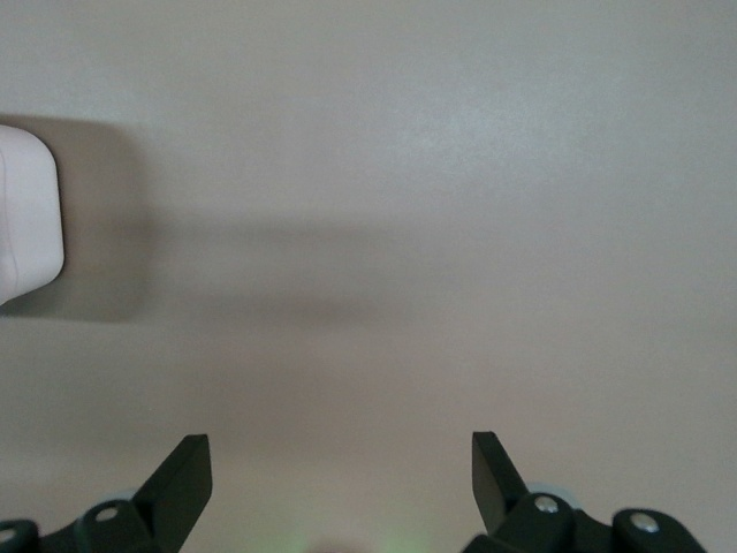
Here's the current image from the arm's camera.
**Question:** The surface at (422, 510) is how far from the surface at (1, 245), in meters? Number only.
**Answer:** 0.607

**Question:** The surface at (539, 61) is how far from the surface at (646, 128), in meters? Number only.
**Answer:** 0.144

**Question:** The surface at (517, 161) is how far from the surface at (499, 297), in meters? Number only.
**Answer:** 0.165

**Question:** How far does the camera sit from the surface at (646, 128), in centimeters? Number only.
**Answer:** 50.0

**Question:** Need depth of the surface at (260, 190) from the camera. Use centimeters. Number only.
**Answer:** 54.3

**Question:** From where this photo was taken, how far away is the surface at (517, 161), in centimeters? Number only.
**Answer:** 51.8

